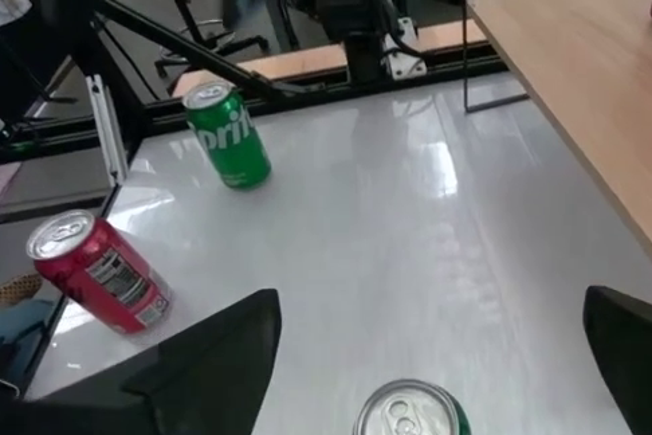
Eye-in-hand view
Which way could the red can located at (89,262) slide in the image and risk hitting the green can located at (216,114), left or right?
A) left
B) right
B) right
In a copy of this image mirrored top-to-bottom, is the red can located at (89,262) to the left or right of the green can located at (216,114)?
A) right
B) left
B) left
